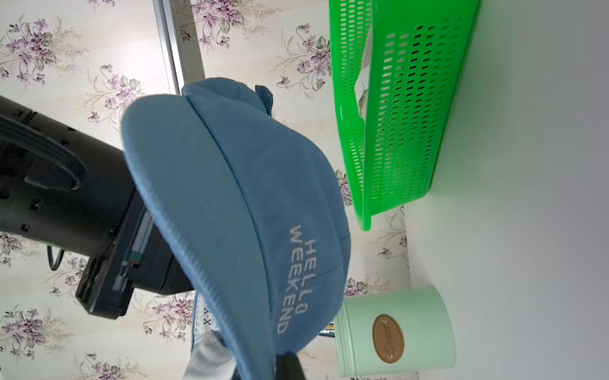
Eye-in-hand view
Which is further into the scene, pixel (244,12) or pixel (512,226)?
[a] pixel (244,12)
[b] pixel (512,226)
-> a
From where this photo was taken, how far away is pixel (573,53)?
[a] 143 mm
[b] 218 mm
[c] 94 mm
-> b
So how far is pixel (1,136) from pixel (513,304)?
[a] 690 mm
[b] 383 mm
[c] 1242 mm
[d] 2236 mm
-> b
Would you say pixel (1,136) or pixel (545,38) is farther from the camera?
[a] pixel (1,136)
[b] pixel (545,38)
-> b
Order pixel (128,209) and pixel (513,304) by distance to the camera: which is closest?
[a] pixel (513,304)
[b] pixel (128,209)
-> b
